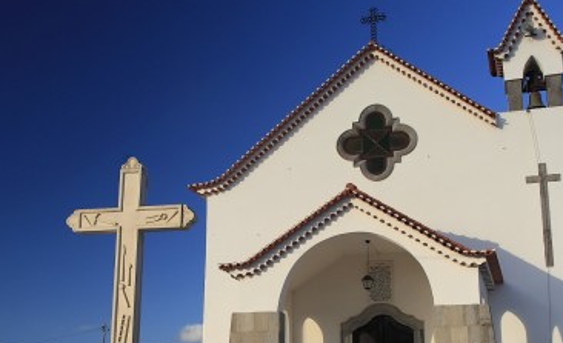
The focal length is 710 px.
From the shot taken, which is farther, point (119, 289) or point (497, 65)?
point (497, 65)

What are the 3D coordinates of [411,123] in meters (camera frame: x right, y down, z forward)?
(3.32, -1.19, 18.60)

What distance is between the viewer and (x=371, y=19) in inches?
791

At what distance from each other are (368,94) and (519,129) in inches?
152

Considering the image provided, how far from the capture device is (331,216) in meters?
15.4

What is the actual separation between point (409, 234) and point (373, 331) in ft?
12.1

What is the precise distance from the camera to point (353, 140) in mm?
18808

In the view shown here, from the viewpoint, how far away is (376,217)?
49.7 ft

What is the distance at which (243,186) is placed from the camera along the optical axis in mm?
19132

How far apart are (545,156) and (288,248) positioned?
685cm

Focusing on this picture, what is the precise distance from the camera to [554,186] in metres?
17.2

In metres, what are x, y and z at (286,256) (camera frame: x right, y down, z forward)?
(0.11, 1.84, 15.34)

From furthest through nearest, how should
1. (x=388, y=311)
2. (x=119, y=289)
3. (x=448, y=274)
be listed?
(x=388, y=311) > (x=448, y=274) > (x=119, y=289)

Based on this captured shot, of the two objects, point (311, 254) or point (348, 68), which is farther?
point (348, 68)

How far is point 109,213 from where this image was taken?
776 centimetres

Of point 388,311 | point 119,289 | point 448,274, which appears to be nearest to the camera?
point 119,289

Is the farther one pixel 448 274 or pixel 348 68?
pixel 348 68

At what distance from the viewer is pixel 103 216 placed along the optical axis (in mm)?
7776

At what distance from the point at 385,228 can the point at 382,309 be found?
10.2 ft

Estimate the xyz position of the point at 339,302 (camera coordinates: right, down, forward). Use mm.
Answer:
(1441, 3280, 17701)

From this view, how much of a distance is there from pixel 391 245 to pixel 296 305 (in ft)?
9.77

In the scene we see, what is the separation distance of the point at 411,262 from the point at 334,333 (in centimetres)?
258

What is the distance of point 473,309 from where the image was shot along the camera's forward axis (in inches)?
554
